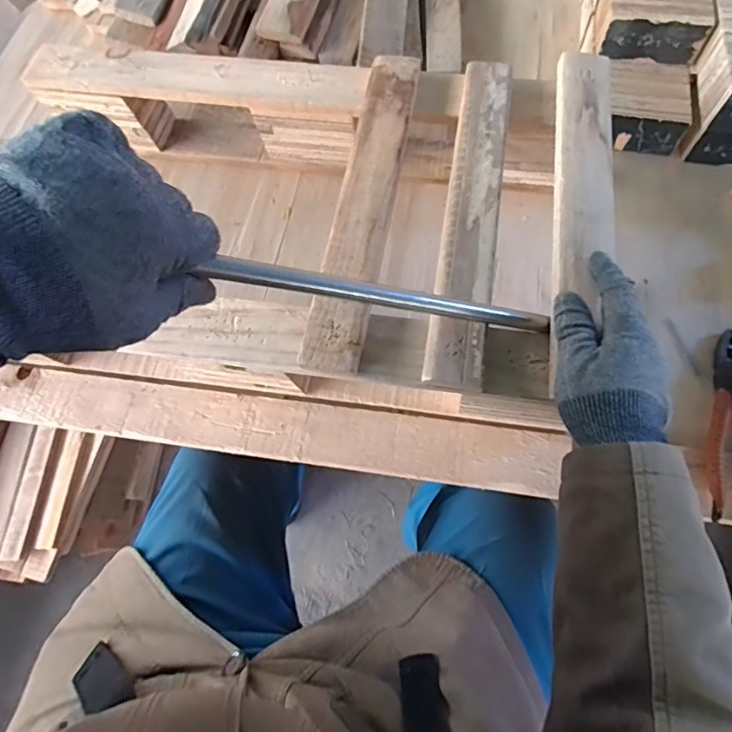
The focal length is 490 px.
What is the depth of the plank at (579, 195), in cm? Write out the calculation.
Edges: (583, 53), (583, 298)
Real size ≈ 22.6 cm
Apparent size = 298 − 53 = 245 px
Depth = focal length × real size / apparent size = 490 × 22.6 / 245 = 45.2 cm
